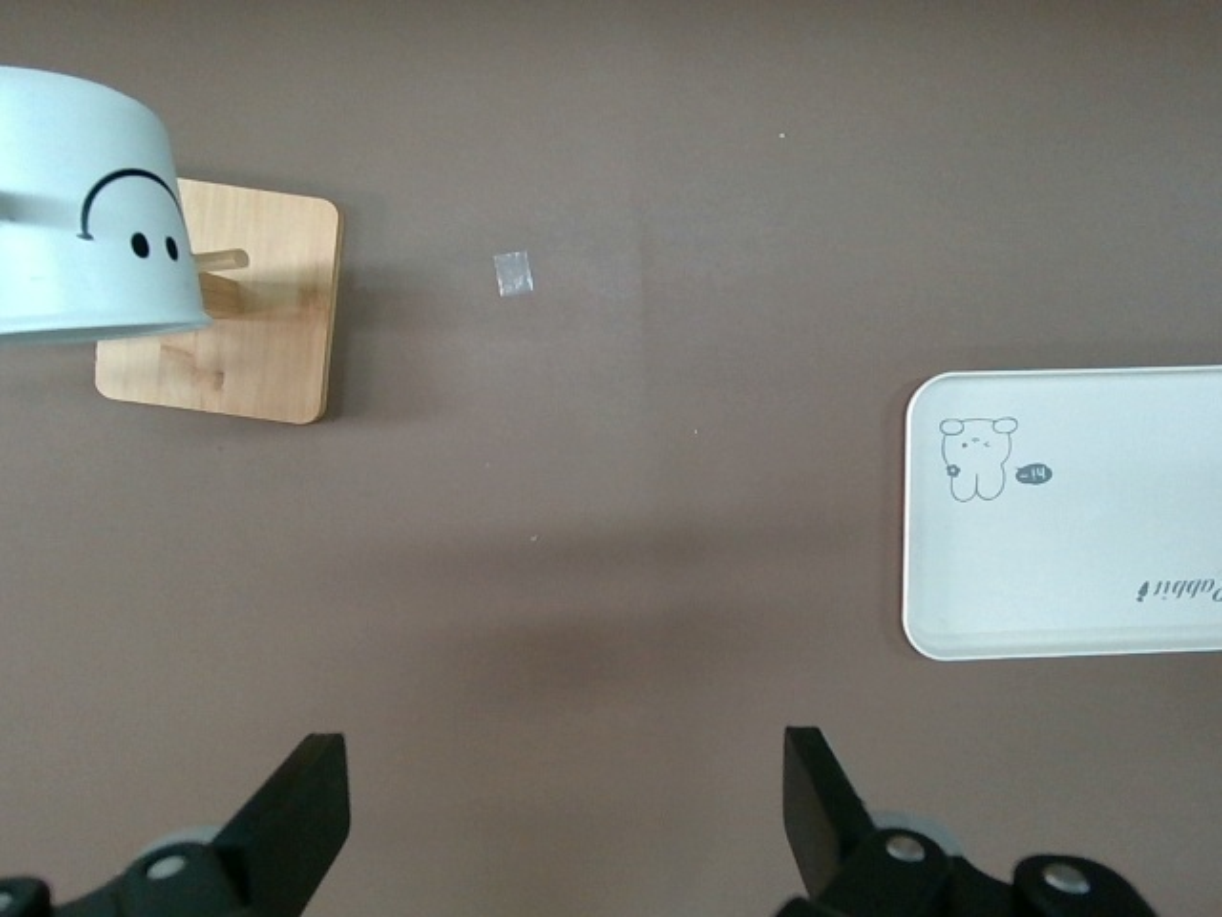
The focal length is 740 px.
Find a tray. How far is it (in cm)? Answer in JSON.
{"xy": [1062, 491], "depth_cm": 55.7}
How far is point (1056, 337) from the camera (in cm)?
54.7
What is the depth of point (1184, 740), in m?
0.583
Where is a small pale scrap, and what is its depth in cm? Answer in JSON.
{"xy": [516, 281], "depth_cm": 53.4}
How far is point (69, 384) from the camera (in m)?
0.534
